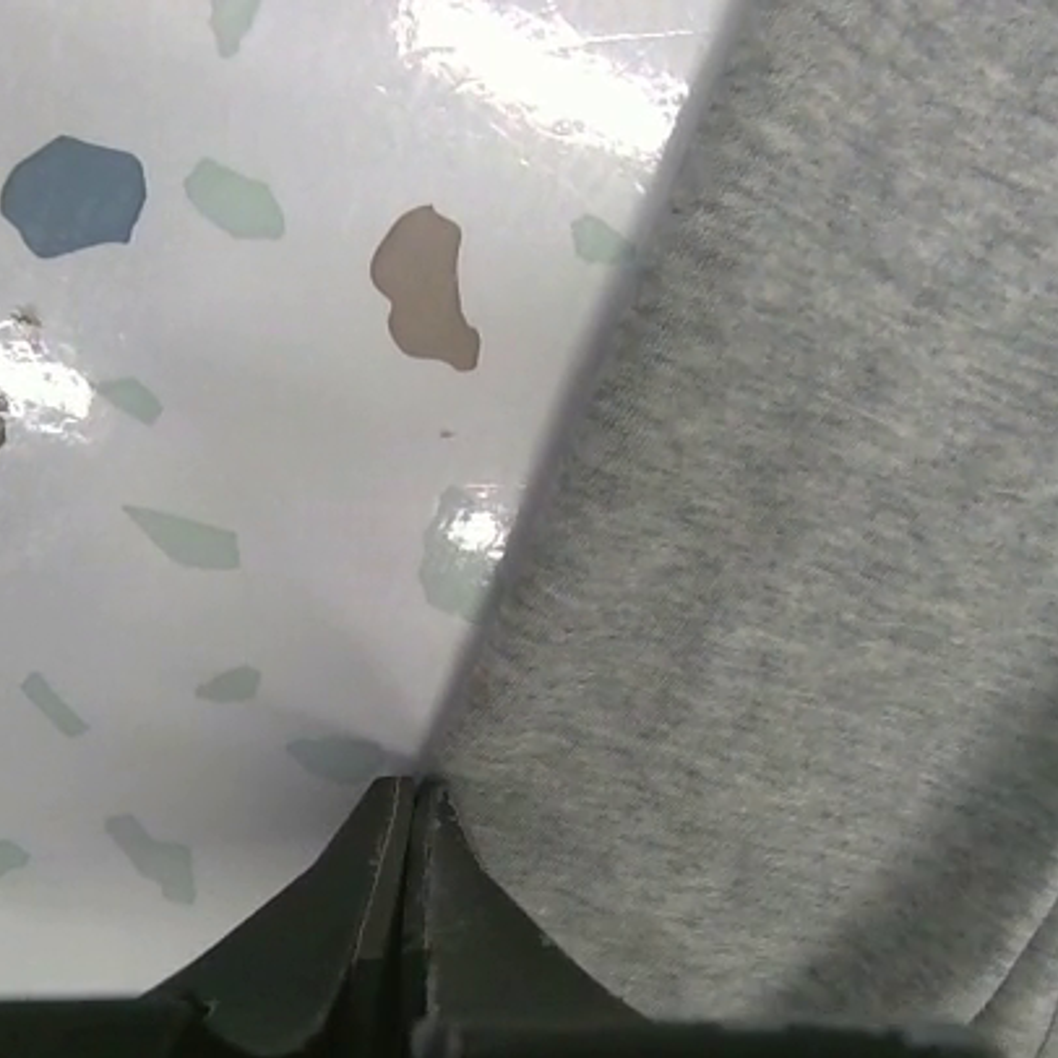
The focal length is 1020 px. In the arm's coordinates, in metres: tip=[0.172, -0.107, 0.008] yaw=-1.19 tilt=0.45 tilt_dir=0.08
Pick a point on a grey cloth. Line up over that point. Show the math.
Grey cloth: at (874, 710)
Going straight down, the gripper lands at: (413, 794)
Gap right in the image: about 0.070 m
Gap up in the image: about 0.011 m
Image right, in the arm's axes = (cos(yaw), sin(yaw)) = (cos(-1.19), sin(-1.19)) = (0.372, -0.928)
Image up, in the arm's axes = (-sin(yaw), cos(yaw)) = (0.928, 0.372)
Move = gap right * image right + gap up * image up = 0.070 * (0.372, -0.928) + 0.011 * (0.928, 0.372) = (0.036, -0.061) m
New position = tip + move = (0.172, -0.107) + (0.036, -0.061) = (0.208, -0.168) m
Distance to move = sqrt(0.036^2 + (-0.061)^2) = 0.071 m
Lined up before moving (within 0.02 m)? 0.071 >= 0.02, so no
